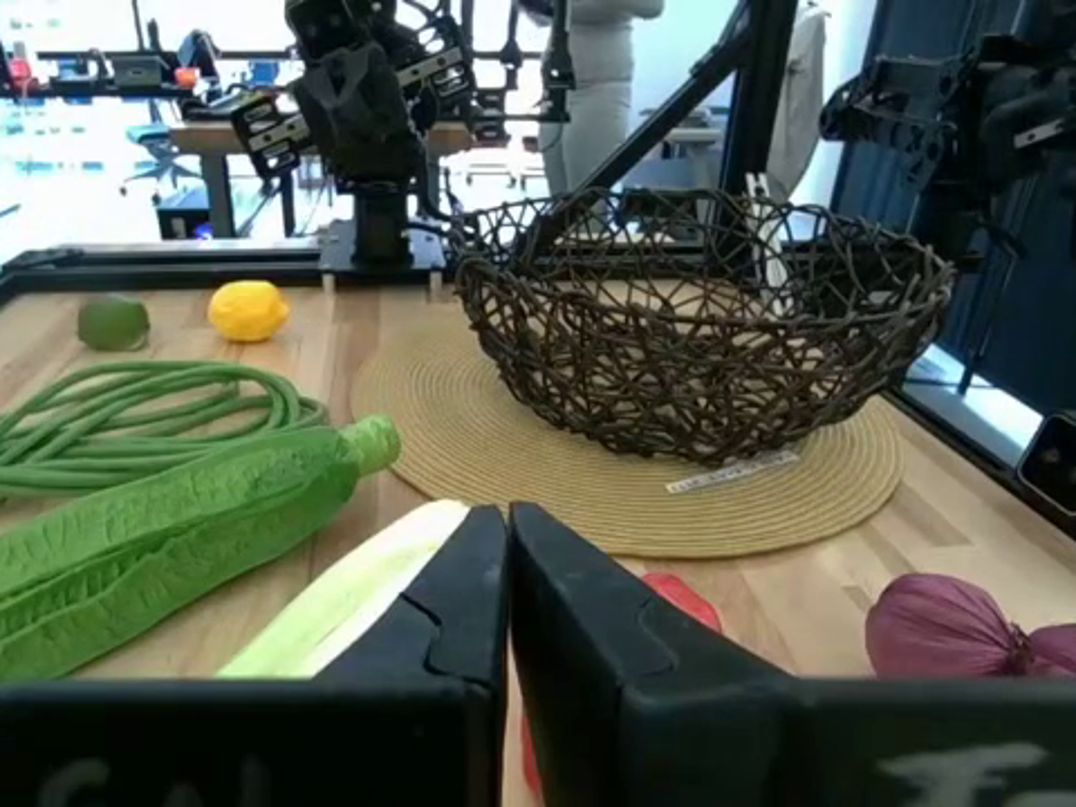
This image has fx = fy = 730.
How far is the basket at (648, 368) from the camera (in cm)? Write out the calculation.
Actual size ≈ 25.8 cm
Edge pixels: (458, 292), (915, 357)
Size in pixels = √((915 − 458)² + (357 − 292)²) = 462 px
Distance from the camera = focal length × actual size / size in pixels = 730 × 25.8 / 462 = 40.8 cm
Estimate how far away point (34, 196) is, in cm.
412.6
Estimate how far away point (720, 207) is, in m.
0.735
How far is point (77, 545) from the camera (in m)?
0.310
